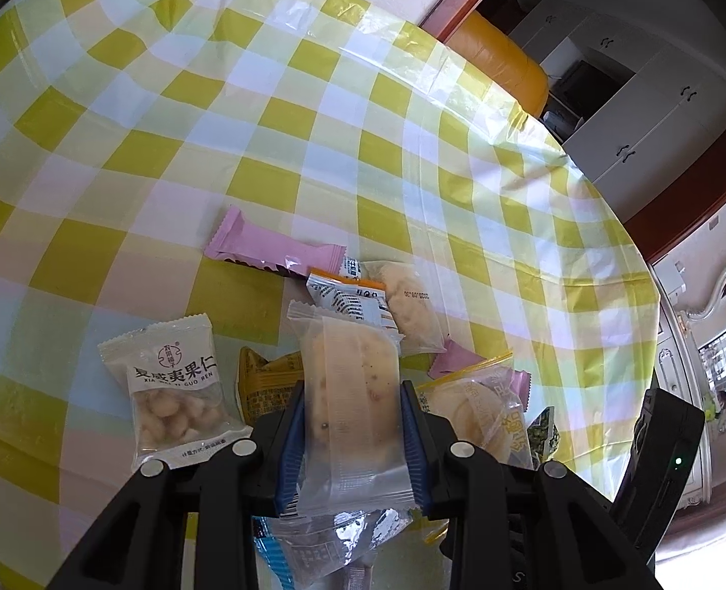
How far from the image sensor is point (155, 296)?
0.151 metres

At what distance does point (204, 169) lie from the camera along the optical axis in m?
0.215

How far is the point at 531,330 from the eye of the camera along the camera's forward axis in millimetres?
335

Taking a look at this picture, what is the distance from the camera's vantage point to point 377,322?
0.176 m

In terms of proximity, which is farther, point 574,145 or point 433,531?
point 574,145

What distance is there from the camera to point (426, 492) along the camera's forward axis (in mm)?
67

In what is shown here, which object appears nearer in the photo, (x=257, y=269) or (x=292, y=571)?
(x=292, y=571)

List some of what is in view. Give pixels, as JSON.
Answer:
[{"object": "clear-wrapped pastry", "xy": [349, 381]}]

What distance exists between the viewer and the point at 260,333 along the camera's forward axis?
174mm

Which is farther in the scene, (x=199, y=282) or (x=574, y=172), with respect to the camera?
(x=574, y=172)

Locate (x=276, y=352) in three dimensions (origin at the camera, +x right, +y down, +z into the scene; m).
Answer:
(-0.050, 0.033, 0.173)

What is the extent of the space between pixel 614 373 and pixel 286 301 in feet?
1.509

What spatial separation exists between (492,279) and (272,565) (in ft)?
1.114

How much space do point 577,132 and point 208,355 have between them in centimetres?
262.0

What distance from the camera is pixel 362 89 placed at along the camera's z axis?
34.3 centimetres

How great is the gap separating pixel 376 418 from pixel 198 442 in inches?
3.20

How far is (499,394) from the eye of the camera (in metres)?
0.173

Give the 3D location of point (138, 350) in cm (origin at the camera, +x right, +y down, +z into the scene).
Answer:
(-11.3, 2.6, 12.6)
